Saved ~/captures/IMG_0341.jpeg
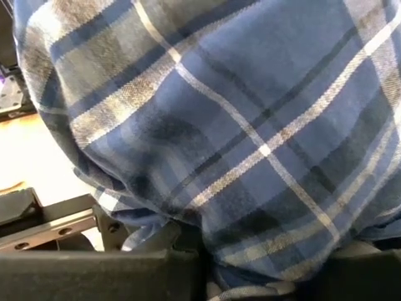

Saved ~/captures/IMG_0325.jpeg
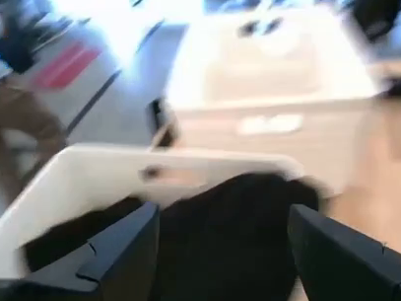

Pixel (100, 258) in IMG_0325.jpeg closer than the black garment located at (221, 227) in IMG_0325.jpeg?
Yep.
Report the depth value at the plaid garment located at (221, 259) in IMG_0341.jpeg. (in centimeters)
The plaid garment located at (221, 259) in IMG_0341.jpeg is at a depth of 6.6 centimeters.
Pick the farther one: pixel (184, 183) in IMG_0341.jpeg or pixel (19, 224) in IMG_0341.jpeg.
Of pixel (184, 183) in IMG_0341.jpeg and pixel (19, 224) in IMG_0341.jpeg, the one with the larger depth is pixel (19, 224) in IMG_0341.jpeg.
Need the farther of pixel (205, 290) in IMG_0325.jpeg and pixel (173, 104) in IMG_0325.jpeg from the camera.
Comparing pixel (205, 290) in IMG_0325.jpeg with pixel (173, 104) in IMG_0325.jpeg, the object at greater depth is pixel (173, 104) in IMG_0325.jpeg.
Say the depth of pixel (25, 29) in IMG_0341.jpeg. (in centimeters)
Seen from the camera, pixel (25, 29) in IMG_0341.jpeg lies at a depth of 6.5 centimeters.
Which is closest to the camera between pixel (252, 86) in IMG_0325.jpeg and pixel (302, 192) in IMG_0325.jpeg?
In the comparison between pixel (252, 86) in IMG_0325.jpeg and pixel (302, 192) in IMG_0325.jpeg, the closer to the camera is pixel (302, 192) in IMG_0325.jpeg.
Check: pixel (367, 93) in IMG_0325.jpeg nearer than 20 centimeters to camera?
Nope.
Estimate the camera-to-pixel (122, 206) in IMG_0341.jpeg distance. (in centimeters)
From where the picture was taken, pixel (122, 206) in IMG_0341.jpeg is about 8.8 centimeters away.
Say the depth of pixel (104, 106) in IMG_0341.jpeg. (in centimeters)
The z-distance from the camera to pixel (104, 106) in IMG_0341.jpeg is 6.7 centimeters.
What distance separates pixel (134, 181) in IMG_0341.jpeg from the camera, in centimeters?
Pixel (134, 181) in IMG_0341.jpeg has a depth from the camera of 7.2 centimeters.
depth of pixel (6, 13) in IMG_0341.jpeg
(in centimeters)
The camera is separated from pixel (6, 13) in IMG_0341.jpeg by 42.2 centimeters.
